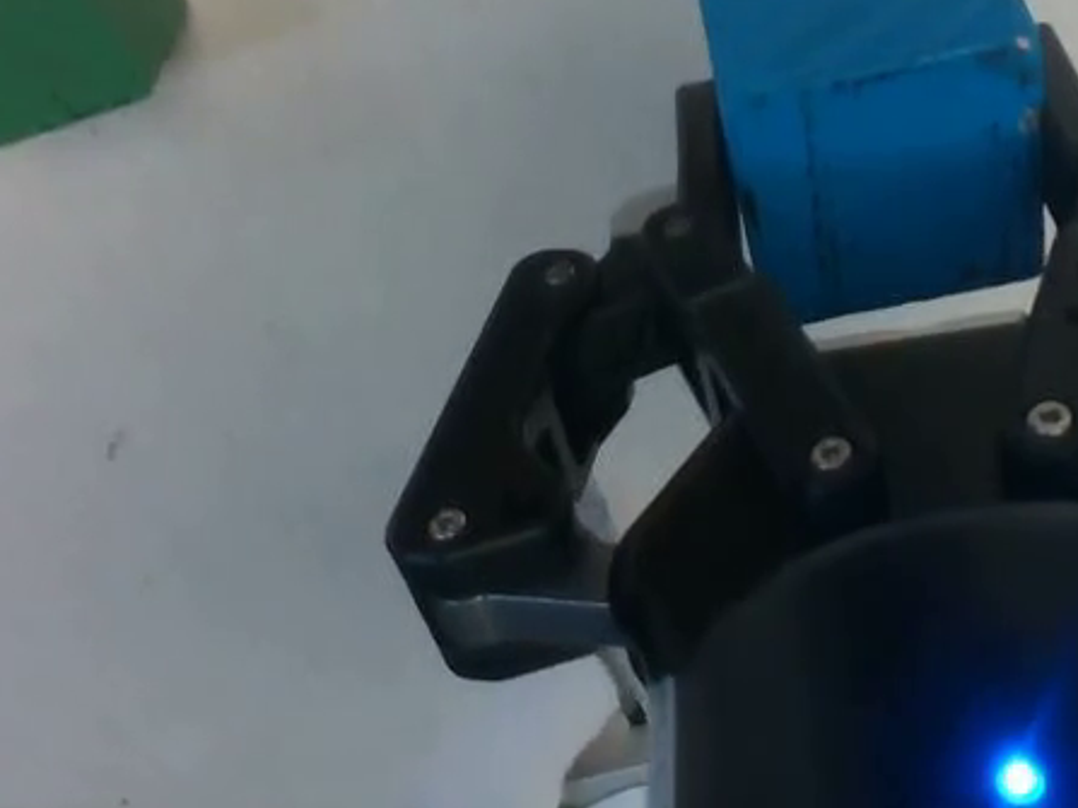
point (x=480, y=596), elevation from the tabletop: 27.2 cm
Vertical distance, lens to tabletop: 37.1 cm
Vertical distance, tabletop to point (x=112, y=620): 0.0 cm
